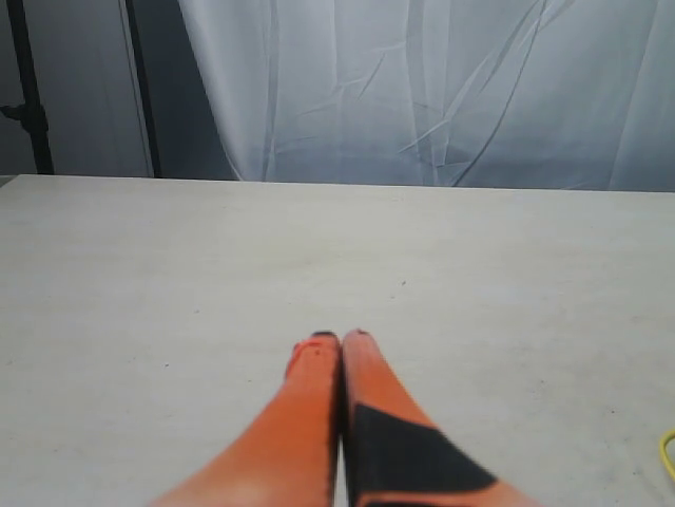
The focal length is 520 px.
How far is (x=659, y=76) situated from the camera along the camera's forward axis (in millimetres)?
694

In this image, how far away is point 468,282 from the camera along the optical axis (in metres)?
0.494

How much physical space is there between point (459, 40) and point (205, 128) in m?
0.510

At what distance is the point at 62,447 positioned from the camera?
32.3cm

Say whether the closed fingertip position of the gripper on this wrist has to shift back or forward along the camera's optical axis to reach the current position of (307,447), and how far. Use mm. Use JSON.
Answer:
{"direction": "back", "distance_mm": 48}

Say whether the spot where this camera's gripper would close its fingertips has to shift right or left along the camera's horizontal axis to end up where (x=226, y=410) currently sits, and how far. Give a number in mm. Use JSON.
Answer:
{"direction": "left", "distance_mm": 76}

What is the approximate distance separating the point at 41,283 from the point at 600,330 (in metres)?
0.489

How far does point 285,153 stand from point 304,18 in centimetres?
18.3

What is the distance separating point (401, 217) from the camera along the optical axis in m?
0.610

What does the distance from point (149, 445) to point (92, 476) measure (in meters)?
0.034

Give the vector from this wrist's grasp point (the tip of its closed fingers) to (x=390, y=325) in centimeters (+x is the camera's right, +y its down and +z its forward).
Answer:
(4.4, 4.8, 31.3)

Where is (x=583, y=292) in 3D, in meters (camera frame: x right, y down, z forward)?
(0.229, 0.058, 0.485)

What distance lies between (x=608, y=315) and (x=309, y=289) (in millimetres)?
262

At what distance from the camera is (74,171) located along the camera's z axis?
1009 millimetres

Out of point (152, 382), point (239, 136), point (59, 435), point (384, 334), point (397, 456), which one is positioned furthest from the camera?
point (239, 136)

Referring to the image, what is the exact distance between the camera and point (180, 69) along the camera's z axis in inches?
36.90

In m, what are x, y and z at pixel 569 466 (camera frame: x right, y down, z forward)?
(0.142, 0.144, 0.321)

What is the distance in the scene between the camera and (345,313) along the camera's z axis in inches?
17.59

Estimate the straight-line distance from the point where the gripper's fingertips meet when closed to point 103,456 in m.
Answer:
0.266

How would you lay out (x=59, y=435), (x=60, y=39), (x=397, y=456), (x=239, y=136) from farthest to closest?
(x=60, y=39)
(x=239, y=136)
(x=59, y=435)
(x=397, y=456)

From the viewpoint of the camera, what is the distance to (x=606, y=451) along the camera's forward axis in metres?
0.331

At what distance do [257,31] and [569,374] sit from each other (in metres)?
0.540

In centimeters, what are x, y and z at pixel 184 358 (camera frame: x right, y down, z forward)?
(-11.5, 9.7, 39.4)

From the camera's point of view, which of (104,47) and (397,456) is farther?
(104,47)

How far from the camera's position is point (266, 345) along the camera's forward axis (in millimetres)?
408

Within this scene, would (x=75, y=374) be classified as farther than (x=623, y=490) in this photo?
Yes
